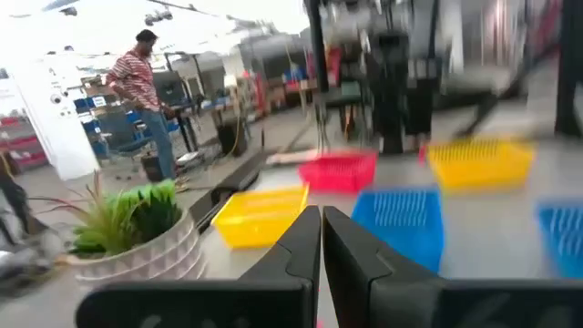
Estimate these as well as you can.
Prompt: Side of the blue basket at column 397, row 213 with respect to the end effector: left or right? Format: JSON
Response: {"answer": "right"}

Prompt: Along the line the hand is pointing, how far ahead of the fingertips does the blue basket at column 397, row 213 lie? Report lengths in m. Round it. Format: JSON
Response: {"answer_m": 0.31}

